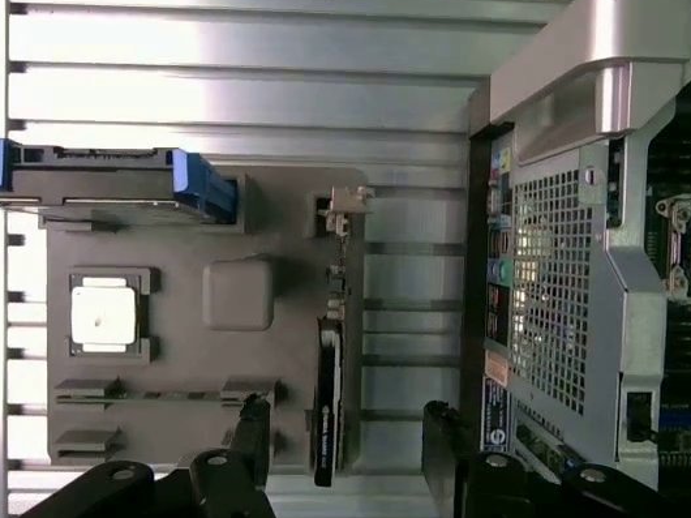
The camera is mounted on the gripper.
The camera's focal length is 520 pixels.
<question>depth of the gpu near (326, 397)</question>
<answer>28.4 cm</answer>
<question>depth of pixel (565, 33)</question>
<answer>22.3 cm</answer>
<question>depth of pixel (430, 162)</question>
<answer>36.5 cm</answer>
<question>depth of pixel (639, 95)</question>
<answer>20.3 cm</answer>
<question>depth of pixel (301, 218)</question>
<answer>35.4 cm</answer>
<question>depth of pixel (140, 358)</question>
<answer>33.7 cm</answer>
